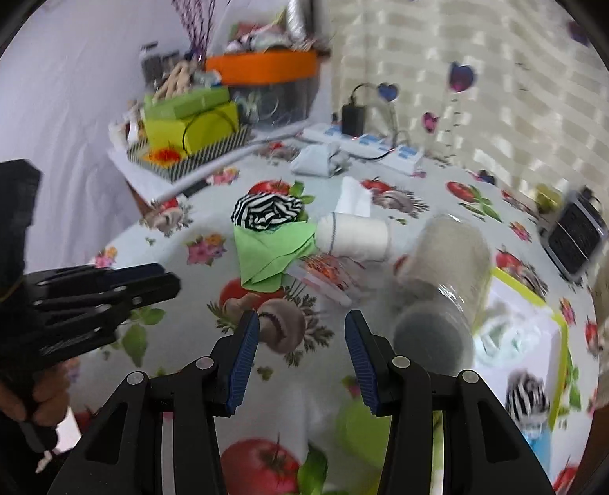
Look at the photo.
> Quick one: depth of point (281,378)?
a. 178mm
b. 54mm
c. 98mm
a
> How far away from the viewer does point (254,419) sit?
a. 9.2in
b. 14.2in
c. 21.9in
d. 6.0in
d
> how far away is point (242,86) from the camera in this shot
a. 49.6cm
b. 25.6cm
a
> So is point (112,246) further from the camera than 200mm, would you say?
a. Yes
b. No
a
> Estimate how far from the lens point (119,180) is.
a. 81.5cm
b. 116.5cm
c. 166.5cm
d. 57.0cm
a
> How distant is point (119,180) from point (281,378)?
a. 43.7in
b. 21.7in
a
